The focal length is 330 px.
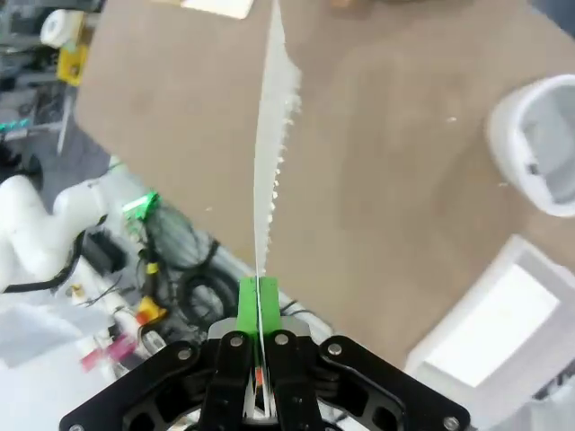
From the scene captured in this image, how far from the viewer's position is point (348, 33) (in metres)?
0.394

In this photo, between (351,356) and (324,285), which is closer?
(351,356)

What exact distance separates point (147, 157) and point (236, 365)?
609 millimetres

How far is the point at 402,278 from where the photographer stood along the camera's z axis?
47.5 cm

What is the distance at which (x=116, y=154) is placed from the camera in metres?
0.649

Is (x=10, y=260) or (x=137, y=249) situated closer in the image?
(x=10, y=260)

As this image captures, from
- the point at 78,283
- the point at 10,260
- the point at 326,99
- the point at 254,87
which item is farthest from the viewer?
the point at 78,283

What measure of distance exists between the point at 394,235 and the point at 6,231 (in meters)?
0.761

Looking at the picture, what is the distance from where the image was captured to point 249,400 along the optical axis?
8.3 centimetres

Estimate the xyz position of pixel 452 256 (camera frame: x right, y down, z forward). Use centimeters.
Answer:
(24.0, 4.8, 43.4)

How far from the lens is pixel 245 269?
77.4cm

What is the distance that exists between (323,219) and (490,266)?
26.7cm

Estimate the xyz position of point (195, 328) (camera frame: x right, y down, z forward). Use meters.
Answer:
(-0.268, 0.304, 0.885)

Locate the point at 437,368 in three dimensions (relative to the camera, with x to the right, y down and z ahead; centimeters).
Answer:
(26.2, 25.5, 49.0)

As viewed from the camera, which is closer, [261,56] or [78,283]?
[261,56]

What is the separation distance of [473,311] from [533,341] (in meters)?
0.138

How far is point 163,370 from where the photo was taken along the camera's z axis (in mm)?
89

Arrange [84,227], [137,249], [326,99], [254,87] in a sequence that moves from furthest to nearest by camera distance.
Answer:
1. [137,249]
2. [84,227]
3. [254,87]
4. [326,99]

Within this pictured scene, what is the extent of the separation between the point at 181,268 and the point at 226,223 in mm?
356

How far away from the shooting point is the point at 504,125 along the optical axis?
0.906 feet

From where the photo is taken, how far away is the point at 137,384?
0.267 feet

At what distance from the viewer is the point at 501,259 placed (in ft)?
1.317

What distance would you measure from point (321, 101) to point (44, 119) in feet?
9.005
